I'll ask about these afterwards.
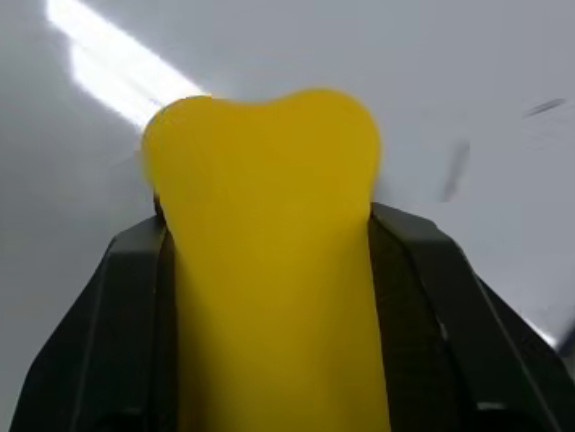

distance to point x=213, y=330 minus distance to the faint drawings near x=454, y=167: -2.4 cm.
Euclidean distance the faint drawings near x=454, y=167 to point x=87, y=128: 6.4 cm.
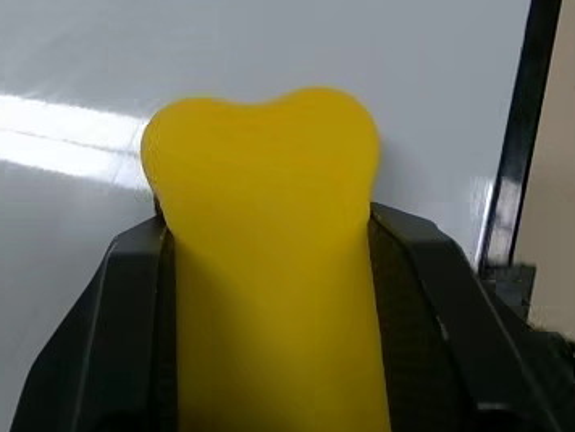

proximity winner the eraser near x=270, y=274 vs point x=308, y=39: The eraser near x=270, y=274.
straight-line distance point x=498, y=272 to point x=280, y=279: 3.6 cm.
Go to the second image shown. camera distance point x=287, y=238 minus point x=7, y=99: -2.0 cm.
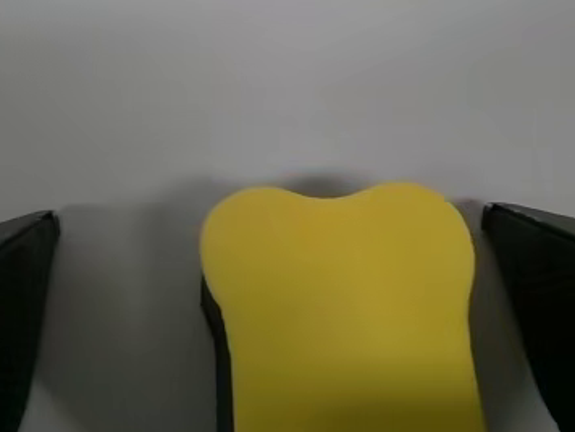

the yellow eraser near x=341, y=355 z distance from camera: 8.1 cm.
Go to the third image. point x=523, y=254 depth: 9.6 cm.
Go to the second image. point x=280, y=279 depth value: 9.0 cm.
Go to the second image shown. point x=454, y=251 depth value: 8.1 cm.
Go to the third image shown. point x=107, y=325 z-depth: 9.5 cm.
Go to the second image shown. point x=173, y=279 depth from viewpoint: 8.9 cm.
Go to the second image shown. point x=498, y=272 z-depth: 10.4 cm.
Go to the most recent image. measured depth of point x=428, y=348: 8.5 cm.
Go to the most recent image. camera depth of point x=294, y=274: 8.3 cm.
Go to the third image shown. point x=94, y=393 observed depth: 9.2 cm.
